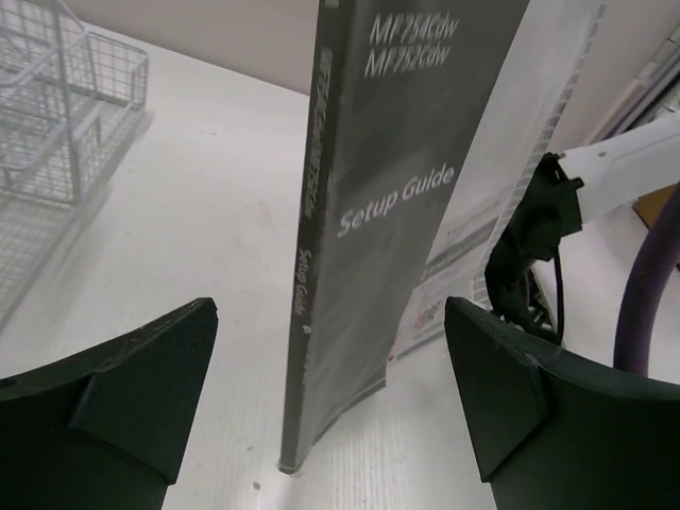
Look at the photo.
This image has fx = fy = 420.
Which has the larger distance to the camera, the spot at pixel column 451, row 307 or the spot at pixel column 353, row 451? The spot at pixel column 353, row 451
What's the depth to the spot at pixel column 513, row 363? 8.7 cm
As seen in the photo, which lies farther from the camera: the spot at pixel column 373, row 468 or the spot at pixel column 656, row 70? The spot at pixel column 656, row 70
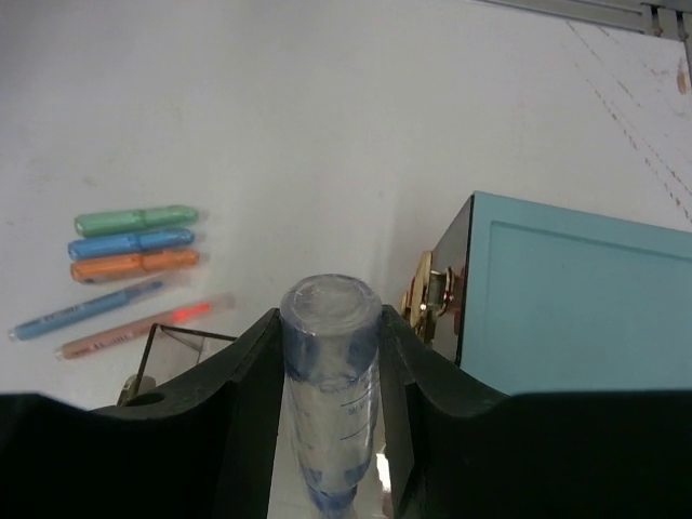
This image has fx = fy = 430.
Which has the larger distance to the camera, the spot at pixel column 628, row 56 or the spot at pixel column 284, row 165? The spot at pixel column 628, row 56
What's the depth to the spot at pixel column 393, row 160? 37.2 cm
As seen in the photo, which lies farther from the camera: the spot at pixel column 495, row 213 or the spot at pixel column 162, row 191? The spot at pixel column 162, row 191
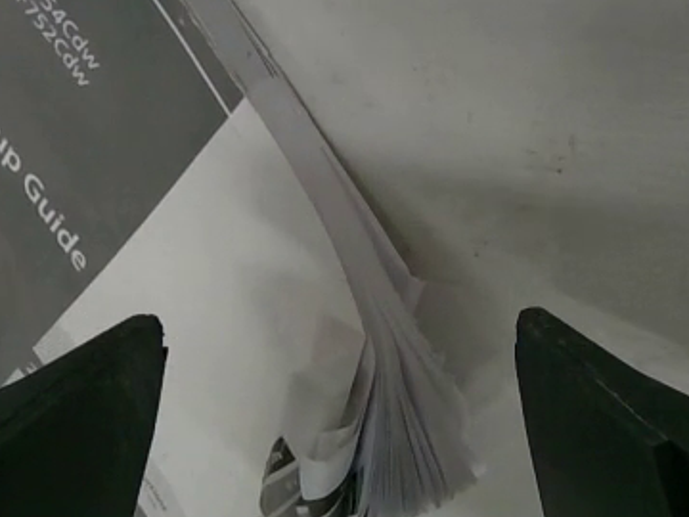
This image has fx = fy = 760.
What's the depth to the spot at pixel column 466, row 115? 15.5 cm
